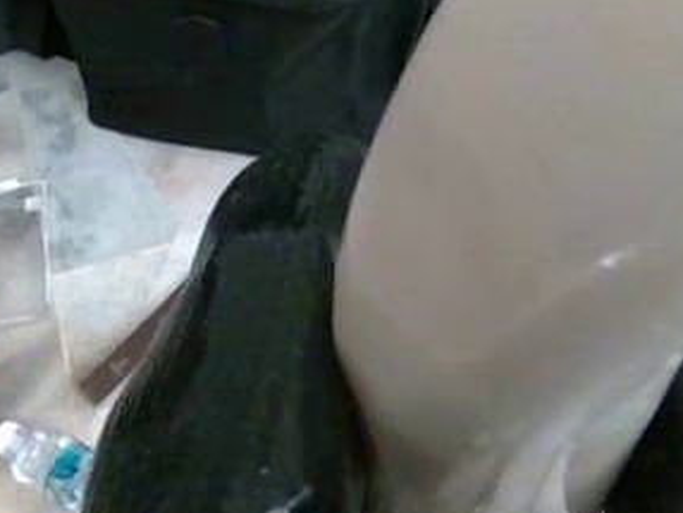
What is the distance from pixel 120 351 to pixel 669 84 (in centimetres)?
85.0

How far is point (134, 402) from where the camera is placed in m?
0.062

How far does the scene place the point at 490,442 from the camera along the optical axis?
2.50 inches

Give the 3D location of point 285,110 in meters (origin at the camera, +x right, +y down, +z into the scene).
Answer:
(-0.055, -0.145, 0.948)

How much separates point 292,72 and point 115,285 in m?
0.267

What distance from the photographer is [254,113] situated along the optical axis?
95.7cm

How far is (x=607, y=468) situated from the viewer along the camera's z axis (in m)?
0.069

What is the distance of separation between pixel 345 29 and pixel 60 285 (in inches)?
14.57

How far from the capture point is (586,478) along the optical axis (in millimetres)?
69

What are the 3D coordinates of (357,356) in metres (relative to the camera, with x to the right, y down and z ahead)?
(0.001, 0.007, 0.066)

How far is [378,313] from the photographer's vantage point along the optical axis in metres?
0.064

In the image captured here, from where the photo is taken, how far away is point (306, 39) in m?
0.862

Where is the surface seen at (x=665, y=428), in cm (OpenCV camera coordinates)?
(2.2, 1.1, 6.6)

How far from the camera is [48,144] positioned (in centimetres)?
104.7

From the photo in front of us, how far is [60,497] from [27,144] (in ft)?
1.392

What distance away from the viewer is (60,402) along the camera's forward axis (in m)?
0.867

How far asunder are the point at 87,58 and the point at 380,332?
95.8 cm
